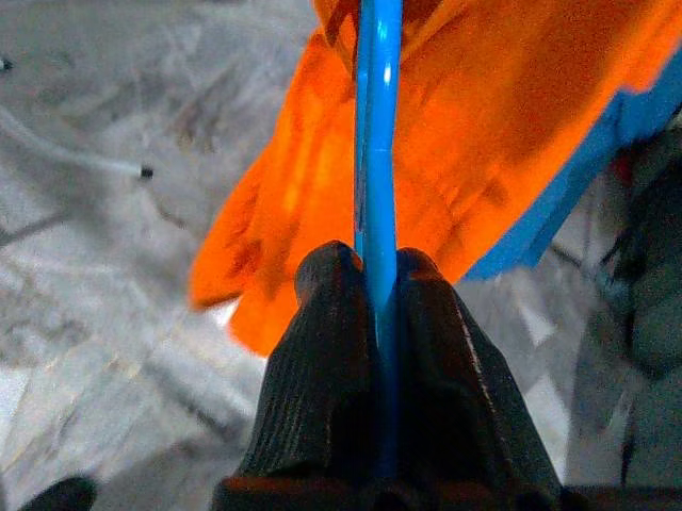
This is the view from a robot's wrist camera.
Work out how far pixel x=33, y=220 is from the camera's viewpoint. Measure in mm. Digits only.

877

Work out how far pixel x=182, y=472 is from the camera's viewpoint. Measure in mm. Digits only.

695

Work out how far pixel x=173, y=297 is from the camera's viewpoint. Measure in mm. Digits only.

865

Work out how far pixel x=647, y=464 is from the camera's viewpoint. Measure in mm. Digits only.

844

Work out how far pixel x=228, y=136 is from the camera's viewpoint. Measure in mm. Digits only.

1195

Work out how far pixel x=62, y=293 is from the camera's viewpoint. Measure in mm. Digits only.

808

